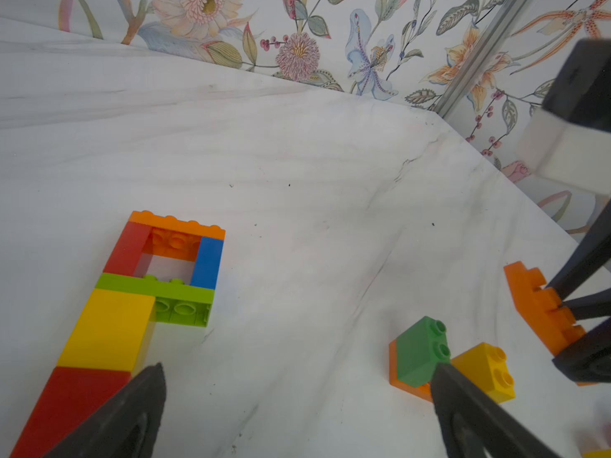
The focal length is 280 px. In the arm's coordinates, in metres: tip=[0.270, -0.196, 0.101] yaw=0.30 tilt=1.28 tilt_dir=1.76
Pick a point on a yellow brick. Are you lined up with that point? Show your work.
Yellow brick: pixel (482, 362)
Spot straight below the gripper: (243, 439)
Offset right in the image ≈ 0.139 m
Offset up in the image ≈ 0.037 m
Image right, in the arm's axes = (cos(yaw), sin(yaw)) = (cos(0.30), sin(0.30)) = (0.955, 0.296)
Image up, in the arm's axes = (-sin(yaw), cos(yaw)) = (-0.296, 0.955)
Move = offset right × image right + offset up × image up = 0.139 × (0.955, 0.296) + 0.037 × (-0.296, 0.955) = (0.122, 0.076) m
Target = tip + move = (0.270, -0.196) + (0.122, 0.076) = (0.392, -0.120) m
Length of the move = √(0.122² + 0.076²) = 0.144 m
Lined up (within 0.02 m)? 0.144 ≥ 0.02, so no
